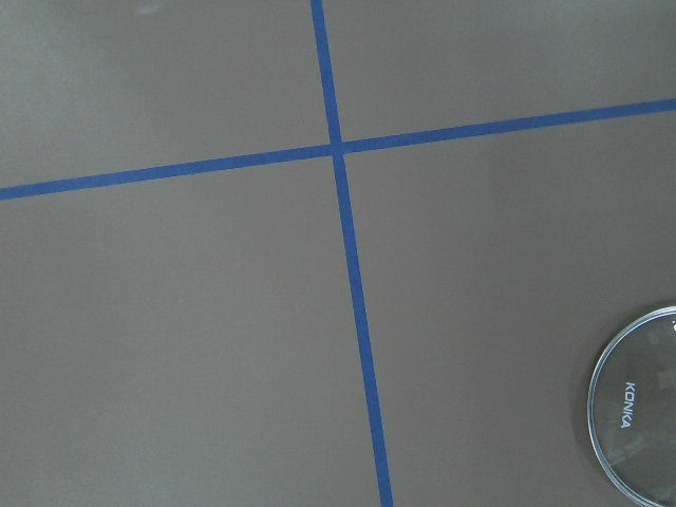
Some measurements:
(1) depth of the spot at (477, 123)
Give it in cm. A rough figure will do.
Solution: 42 cm
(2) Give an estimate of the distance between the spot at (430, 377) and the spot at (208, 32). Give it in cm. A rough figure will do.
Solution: 35 cm
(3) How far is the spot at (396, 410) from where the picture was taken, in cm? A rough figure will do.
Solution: 41 cm
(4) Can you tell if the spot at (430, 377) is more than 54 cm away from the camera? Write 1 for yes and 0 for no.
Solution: 0
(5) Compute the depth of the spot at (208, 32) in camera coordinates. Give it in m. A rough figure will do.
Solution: 0.43 m
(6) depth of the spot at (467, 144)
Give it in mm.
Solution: 421 mm
